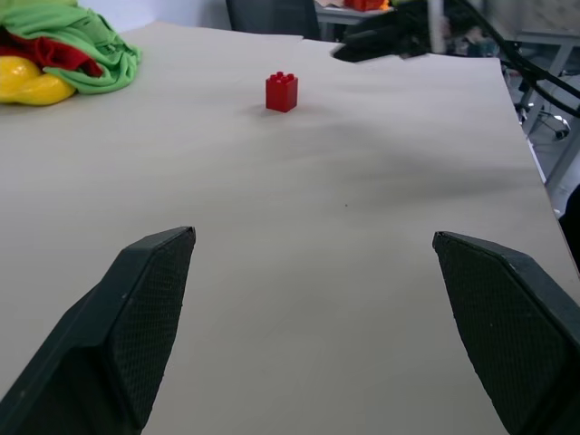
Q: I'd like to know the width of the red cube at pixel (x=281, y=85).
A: 3.9 centimeters.
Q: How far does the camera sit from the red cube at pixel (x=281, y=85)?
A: 44.2 centimeters.
